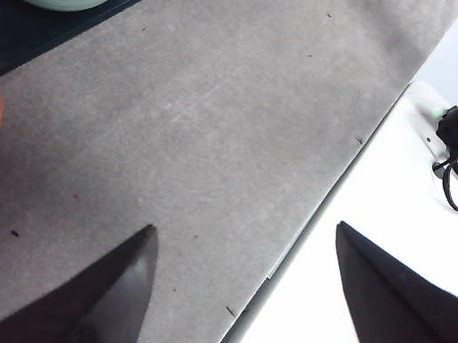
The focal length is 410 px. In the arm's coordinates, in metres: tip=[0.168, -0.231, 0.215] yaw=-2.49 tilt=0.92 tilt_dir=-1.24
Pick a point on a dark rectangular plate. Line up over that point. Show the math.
Dark rectangular plate: pixel (4, 31)
Spot straight below the gripper: (144, 307)
Gap right in the picture ≈ -0.130 m
Gap up in the picture ≈ 0.187 m
Picture right, in the arm's axes = (cos(yaw), sin(yaw)) = (cos(-2.49), sin(-2.49)) = (-0.795, -0.606)
Picture up, in the arm's axes = (-sin(yaw), cos(yaw)) = (0.606, -0.795)
Move = gap right × picture right + gap up × picture up = -0.130 × (-0.795, -0.606) + 0.187 × (0.606, -0.795) = (0.217, -0.070) m
Goal = tip + move = (0.168, -0.231) + (0.217, -0.070) = (0.385, -0.301) m
Distance to move = √(0.217² + (-0.070)²) = 0.228 m
Already lined up (within 0.02 m)? 0.228 ≥ 0.02, so no
